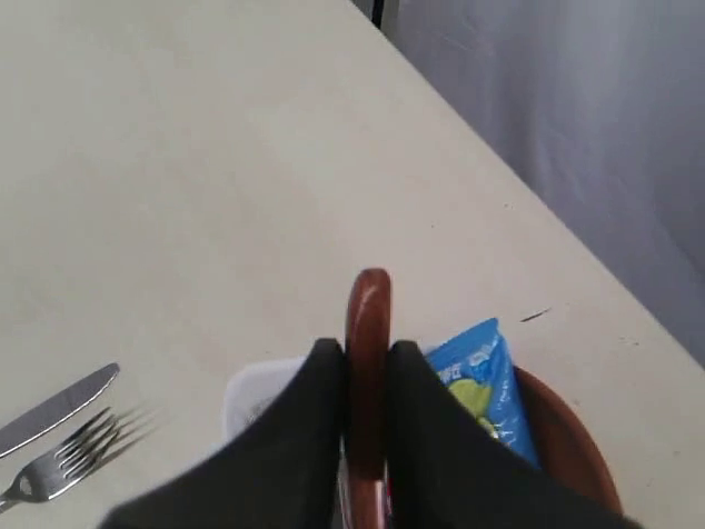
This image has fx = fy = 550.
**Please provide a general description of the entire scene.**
A pale tabletop is viewed from above, with a metal knife and fork lying at the left. Dark gripper fingers hold a long reddish-brown object over a white container, beside a brown rounded container with a blue packet. A grey surface is visible at the upper right.

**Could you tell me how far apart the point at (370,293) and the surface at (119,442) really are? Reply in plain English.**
The point at (370,293) and the surface at (119,442) sit about 11.2 in from each other.

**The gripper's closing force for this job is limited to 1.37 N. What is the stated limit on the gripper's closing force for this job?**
1.37 N

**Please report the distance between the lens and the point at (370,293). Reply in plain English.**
Looking through the camera, the point at (370,293) is about 4.3 in away.

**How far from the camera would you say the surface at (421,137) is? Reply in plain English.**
From the lens, the surface at (421,137) is about 17.4 in away.

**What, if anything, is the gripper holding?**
A long, reddish-brown object with a rounded end

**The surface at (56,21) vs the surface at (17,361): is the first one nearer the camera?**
no

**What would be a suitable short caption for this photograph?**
Robot gripper at work above a tabletop

